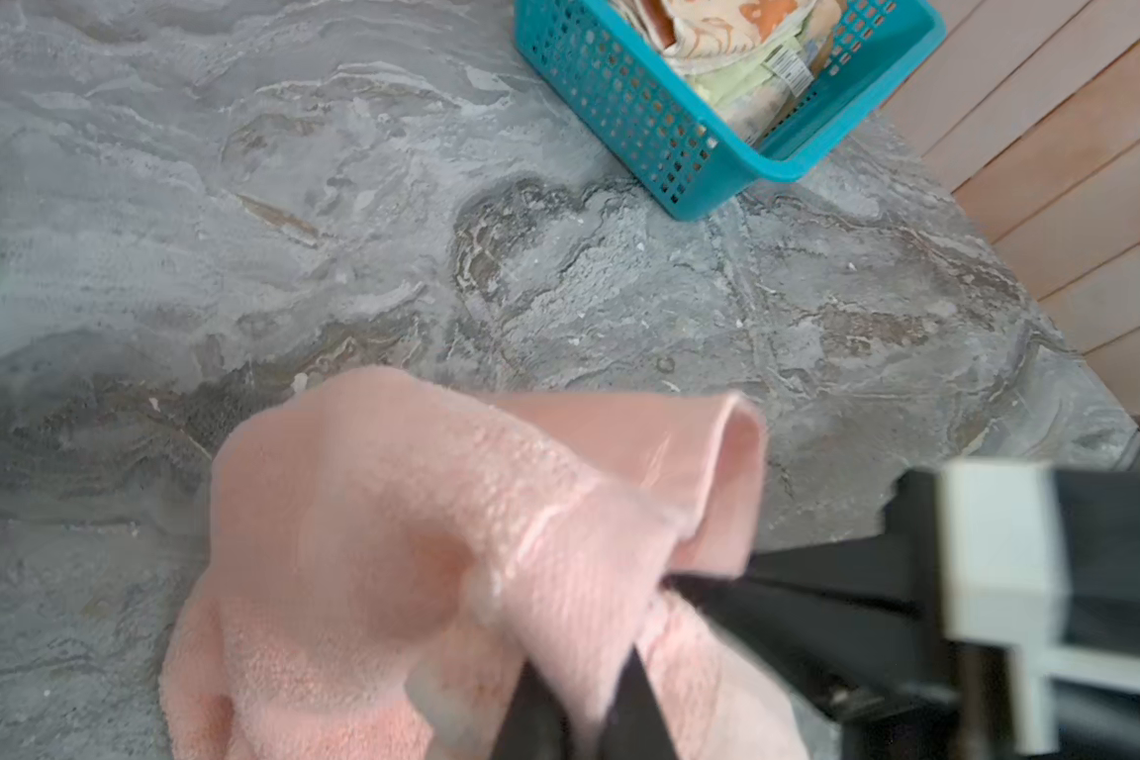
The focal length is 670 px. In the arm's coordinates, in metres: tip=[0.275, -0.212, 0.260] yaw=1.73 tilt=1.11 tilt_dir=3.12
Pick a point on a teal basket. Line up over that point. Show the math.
Teal basket: pixel (576, 40)
Where the gripper would land: (376, 755)
Error right in the picture ~ 0.063 m
Error up in the picture ~ 0.379 m
Picture right, in the arm's axes = (cos(yaw), sin(yaw)) = (cos(1.73), sin(1.73)) = (-0.159, 0.987)
Picture up, in the arm's axes = (-sin(yaw), cos(yaw)) = (-0.987, -0.159)
Move = error right * picture right + error up * picture up = 0.063 * (-0.159, 0.987) + 0.379 * (-0.987, -0.159) = (-0.384, 0.002) m
Target = tip + move = (0.275, -0.212) + (-0.384, 0.002) = (-0.109, -0.210) m
Distance to move = sqrt((-0.384)**2 + 0.002**2) = 0.384 m
Lined up to begin with (within 0.02 m)? 0.384 >= 0.02, so no
